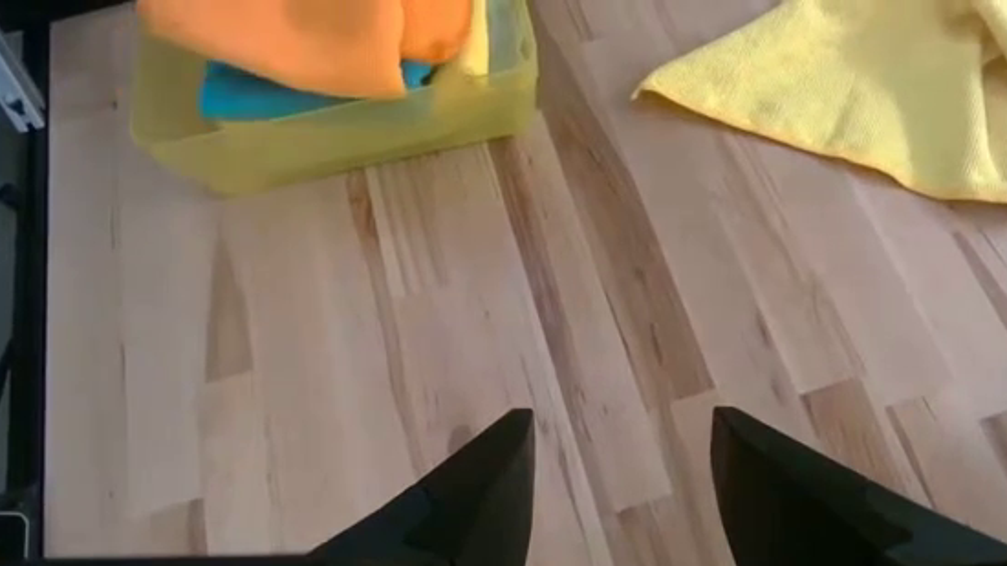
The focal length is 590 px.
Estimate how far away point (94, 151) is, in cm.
43.6
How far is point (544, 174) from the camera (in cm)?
40.9
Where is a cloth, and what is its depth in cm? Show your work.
Position in the image: (324, 46)
Opposite edges: (187, 49), (458, 49)
Apparent size = 458 - 187 = 271 px
Real size ≈ 15.5 cm
Depth = focal length · real size / apparent size = 590 · 15.5 / 271 = 33.7 cm
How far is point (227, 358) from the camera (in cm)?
37.4
